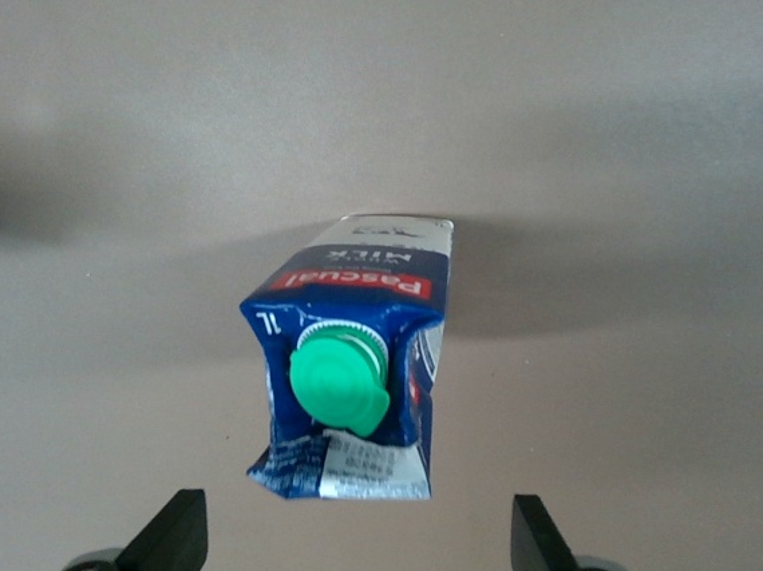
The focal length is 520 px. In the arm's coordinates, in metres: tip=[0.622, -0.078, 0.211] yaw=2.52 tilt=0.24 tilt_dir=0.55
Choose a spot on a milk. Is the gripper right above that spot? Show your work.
Milk: pixel (355, 361)
Going straight down, the gripper lands at: (364, 501)
Error right in the picture ≈ -0.001 m
Error up in the picture ≈ 0.051 m
Picture right, in the arm's axes = (cos(yaw), sin(yaw)) = (cos(2.52), sin(2.52)) = (-0.813, 0.582)
Picture up, in the arm's axes = (-sin(yaw), cos(yaw)) = (-0.582, -0.813)
Move = error right × picture right + error up × picture up = -0.001 × (-0.813, 0.582) + 0.051 × (-0.582, -0.813) = (-0.029, -0.042) m
Goal = tip + move = (0.622, -0.078) + (-0.029, -0.042) = (0.593, -0.120) m
Distance to move = √((-0.029)² + (-0.042)²) = 0.051 m
Lined up (within 0.02 m)? 0.051 ≥ 0.02, so no
